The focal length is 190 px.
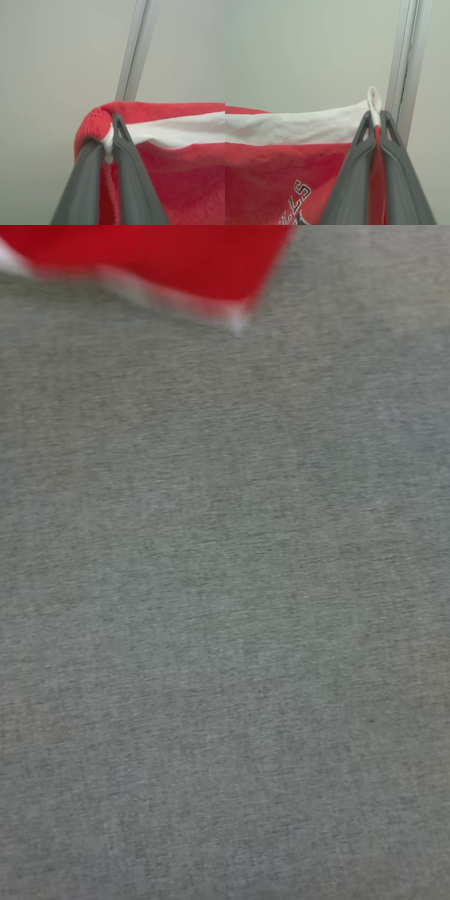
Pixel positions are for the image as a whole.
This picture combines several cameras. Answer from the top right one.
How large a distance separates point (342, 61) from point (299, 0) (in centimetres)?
19.4

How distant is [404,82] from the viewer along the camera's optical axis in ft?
1.342

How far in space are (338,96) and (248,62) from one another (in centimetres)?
29.0

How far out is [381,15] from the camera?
1.356ft

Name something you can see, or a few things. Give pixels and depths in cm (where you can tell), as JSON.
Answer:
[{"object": "aluminium post", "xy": [410, 45], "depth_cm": 39.2}, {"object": "garment", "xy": [256, 162]}]

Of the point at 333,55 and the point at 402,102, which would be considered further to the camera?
the point at 333,55

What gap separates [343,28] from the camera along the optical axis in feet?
1.513

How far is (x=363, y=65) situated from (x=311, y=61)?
0.464 ft

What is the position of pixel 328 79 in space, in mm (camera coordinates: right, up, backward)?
(-23, 86, -496)

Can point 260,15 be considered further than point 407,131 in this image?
Yes

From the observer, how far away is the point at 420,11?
36.9 centimetres

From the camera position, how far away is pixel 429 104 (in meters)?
0.394

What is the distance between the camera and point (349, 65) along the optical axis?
1.530 ft

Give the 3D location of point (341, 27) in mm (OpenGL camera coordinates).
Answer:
(8, 207, -464)

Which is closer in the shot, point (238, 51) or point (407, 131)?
point (407, 131)

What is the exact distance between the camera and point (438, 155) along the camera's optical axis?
0.396 m

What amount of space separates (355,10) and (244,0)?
12.85 inches

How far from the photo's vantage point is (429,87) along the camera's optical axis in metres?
0.387
